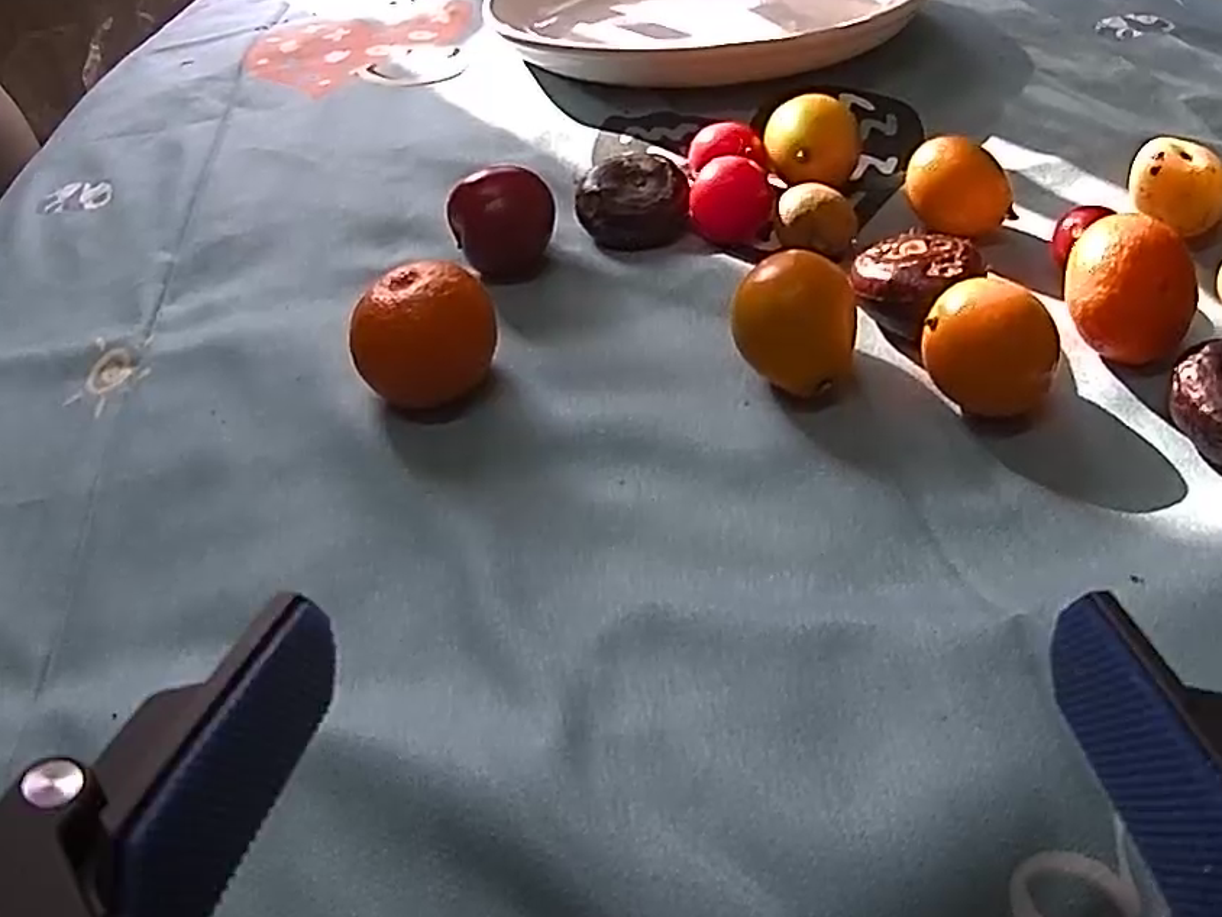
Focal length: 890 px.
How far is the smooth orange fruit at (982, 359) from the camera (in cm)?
24.5
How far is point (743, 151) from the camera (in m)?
0.335
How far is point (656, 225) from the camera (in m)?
0.321
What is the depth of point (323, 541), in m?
0.226
